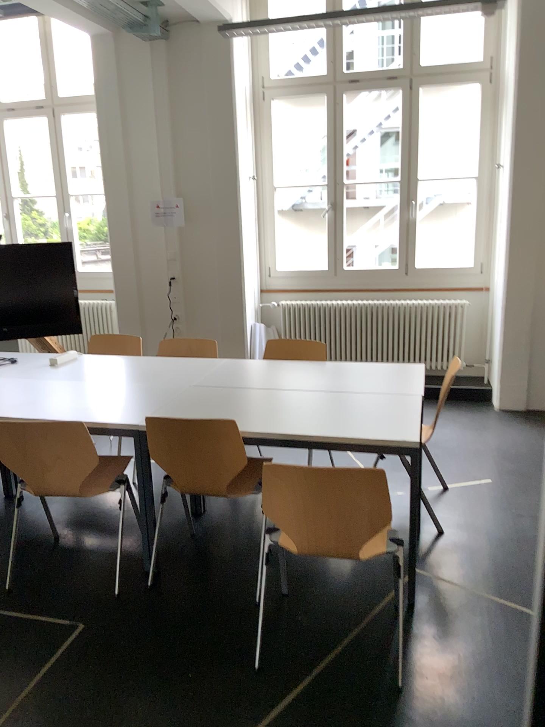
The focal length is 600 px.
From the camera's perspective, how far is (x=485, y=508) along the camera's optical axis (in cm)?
326

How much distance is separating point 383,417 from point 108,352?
2190 millimetres

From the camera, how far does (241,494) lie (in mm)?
2660

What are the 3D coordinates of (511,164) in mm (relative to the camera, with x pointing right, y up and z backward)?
(1746, 1390, -4402)

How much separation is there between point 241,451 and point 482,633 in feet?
3.83

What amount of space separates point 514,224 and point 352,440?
2855mm

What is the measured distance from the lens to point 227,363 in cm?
354

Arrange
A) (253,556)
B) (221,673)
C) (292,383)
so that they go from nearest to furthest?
(221,673), (253,556), (292,383)

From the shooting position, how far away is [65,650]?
229 centimetres

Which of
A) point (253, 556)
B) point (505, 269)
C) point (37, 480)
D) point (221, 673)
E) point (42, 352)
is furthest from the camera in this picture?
point (505, 269)

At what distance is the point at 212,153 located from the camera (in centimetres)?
489

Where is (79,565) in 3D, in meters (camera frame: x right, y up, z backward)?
(-0.90, -0.99, -2.84)

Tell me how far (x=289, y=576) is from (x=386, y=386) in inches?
40.1

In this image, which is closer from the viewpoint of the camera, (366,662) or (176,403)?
(366,662)

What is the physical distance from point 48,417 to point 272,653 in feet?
4.70

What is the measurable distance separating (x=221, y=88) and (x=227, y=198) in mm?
849

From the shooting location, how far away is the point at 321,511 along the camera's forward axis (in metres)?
2.02

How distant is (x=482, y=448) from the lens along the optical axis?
4082 mm

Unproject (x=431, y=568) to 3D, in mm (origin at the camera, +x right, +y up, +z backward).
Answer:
(724, -960, -2730)

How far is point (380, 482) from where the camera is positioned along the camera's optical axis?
1.99m

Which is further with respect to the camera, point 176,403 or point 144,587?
point 176,403

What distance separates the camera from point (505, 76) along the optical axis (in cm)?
441
